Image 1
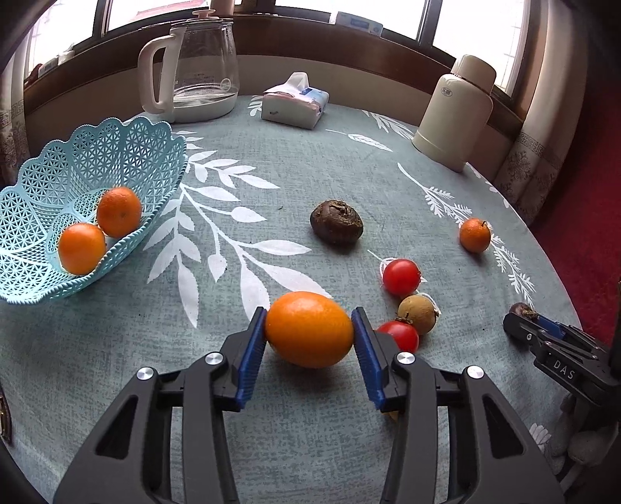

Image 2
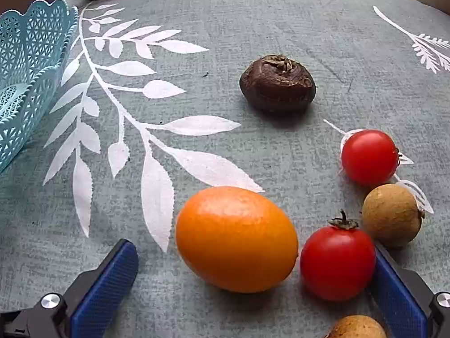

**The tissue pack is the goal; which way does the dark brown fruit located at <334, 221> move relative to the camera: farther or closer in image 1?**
Farther

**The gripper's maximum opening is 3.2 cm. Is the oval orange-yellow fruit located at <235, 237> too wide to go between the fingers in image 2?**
Yes

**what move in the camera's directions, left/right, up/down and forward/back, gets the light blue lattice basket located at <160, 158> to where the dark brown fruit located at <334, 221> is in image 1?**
Right by 15.7 cm, down by 6.4 cm and forward by 0.1 cm

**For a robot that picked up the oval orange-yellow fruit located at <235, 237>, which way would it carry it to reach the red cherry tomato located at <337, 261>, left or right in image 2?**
Right

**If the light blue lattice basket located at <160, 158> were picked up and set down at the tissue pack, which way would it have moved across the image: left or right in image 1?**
Right

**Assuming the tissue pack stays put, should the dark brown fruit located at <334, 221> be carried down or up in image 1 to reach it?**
Up

